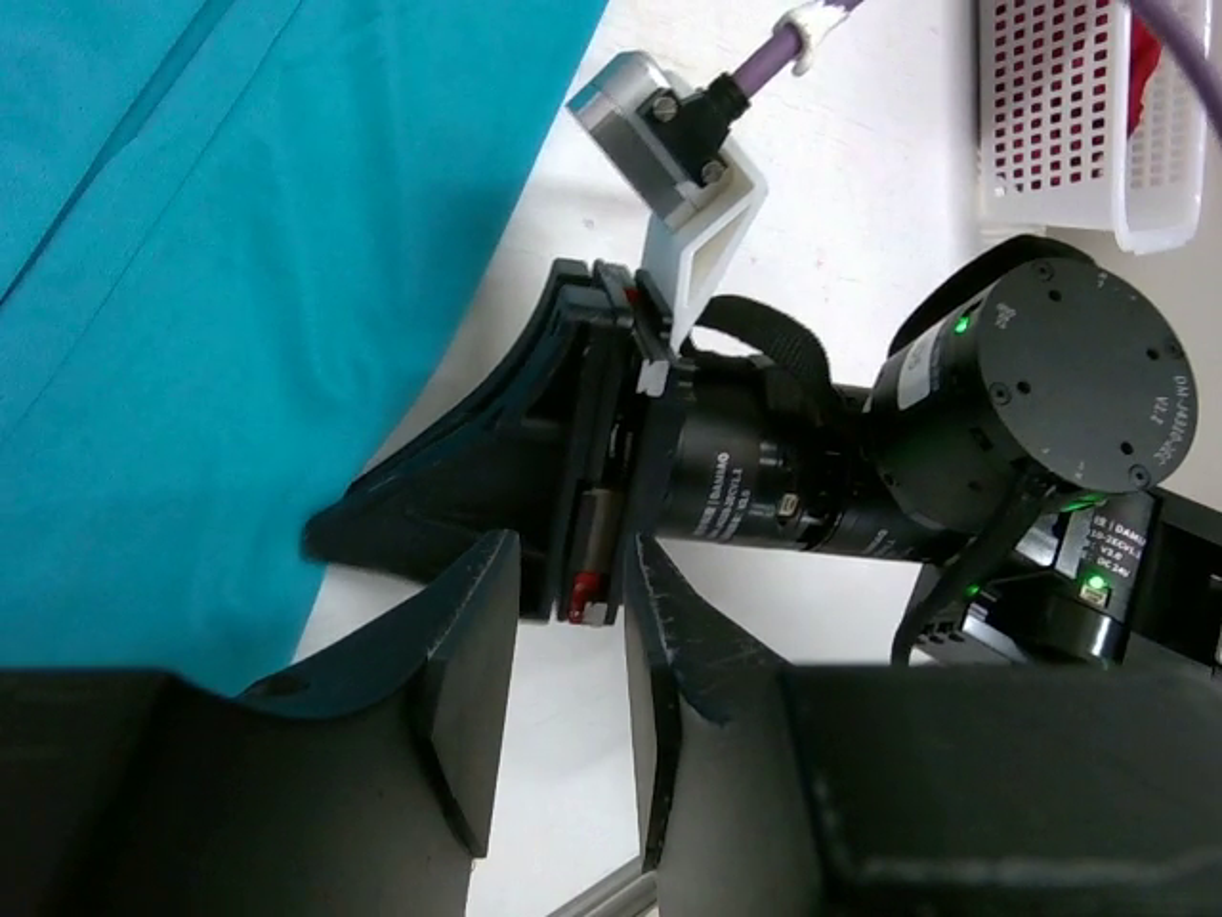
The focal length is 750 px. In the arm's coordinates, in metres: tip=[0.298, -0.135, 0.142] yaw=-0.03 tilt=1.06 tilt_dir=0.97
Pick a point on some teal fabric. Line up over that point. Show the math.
Teal fabric: at (260, 191)
Spot straight below the gripper: (302, 498)
Gap right in the image ≈ -0.013 m
Gap up in the image ≈ 0.095 m
Image right, in the arm's axes = (cos(yaw), sin(yaw)) = (cos(-0.03), sin(-0.03)) = (1.000, -0.030)
Image up, in the arm's axes = (-sin(yaw), cos(yaw)) = (0.030, 1.000)
Move = gap right × image right + gap up × image up = -0.013 × (1.000, -0.030) + 0.095 × (0.030, 1.000) = (-0.010, 0.095) m
Target = tip + move = (0.298, -0.135) + (-0.010, 0.095) = (0.288, -0.040) m
Distance to move = √((-0.010)² + 0.095²) = 0.096 m
Already lined up (within 0.02 m)? 0.096 ≥ 0.02, so no
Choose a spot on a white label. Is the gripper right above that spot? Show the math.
White label: at (913, 386)
Spot straight below the gripper: (302, 498)
Gap right in the image ≈ 0.108 m
Gap up in the image ≈ 0.034 m
Image right, in the arm's axes = (cos(yaw), sin(yaw)) = (cos(-0.03), sin(-0.03)) = (1.000, -0.030)
Image up, in the arm's axes = (-sin(yaw), cos(yaw)) = (0.030, 1.000)
Move = gap right × image right + gap up × image up = 0.108 × (1.000, -0.030) + 0.034 × (0.030, 1.000) = (0.109, 0.031) m
Target = tip + move = (0.298, -0.135) + (0.109, 0.031) = (0.407, -0.104) m
Distance to move = √(0.109² + 0.031²) = 0.113 m
Lined up (within 0.02 m)? 0.113 ≥ 0.02, so no
